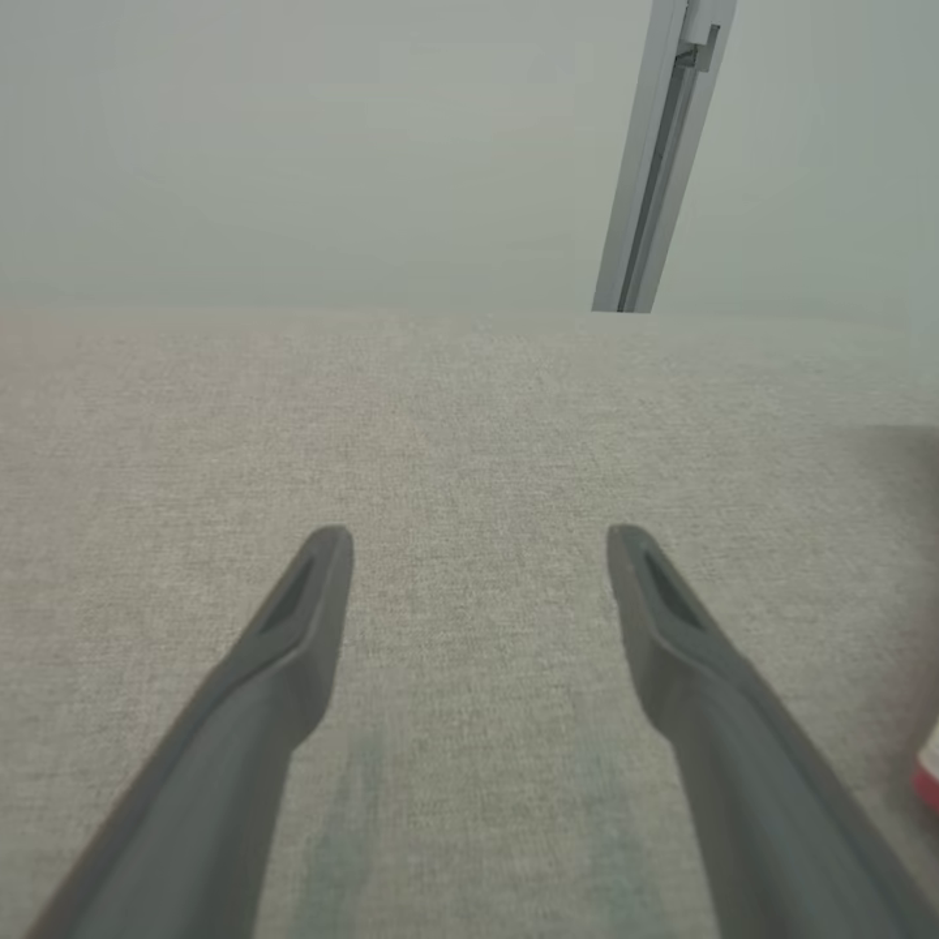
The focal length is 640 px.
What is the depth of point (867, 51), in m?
0.560
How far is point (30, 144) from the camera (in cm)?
51.0
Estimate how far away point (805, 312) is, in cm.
71.5
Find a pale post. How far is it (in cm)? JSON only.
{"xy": [661, 157], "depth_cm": 60.1}
